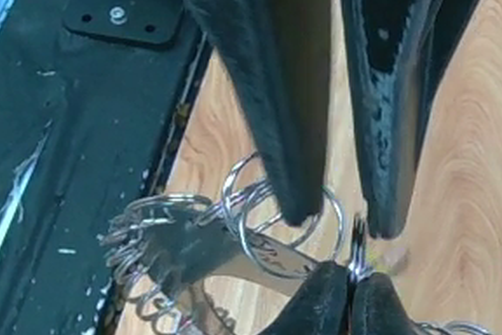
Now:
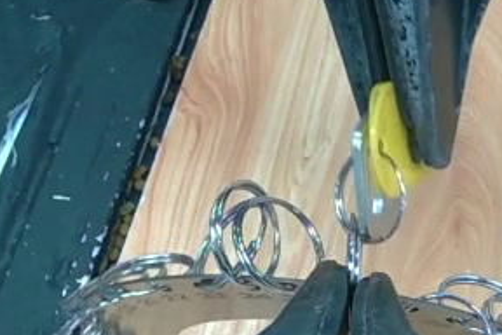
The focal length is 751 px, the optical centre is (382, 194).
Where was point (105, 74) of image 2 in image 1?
[109, 126]
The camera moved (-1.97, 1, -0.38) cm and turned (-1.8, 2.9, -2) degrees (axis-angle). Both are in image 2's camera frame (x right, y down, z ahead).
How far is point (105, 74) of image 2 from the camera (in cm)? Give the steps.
In image 1: (109, 126)
Lens distortion: small
Corrected for the turn = (109, 126) rotated by (1.8, -2.9, 2) degrees = (67, 90)
Parallax in x = 67 - 105 = -38 px
Pixels from centre = 67 - 382 = -315 px
Depth = (focal length * move right - pixels from centre * move ahead) / parallax = (751 * (-1.97) - (-315) * (-0.38)) / (-38) = (-1479.47 - 119.7) / (-38) = -1599.17 / (-38) = 42.1 cm
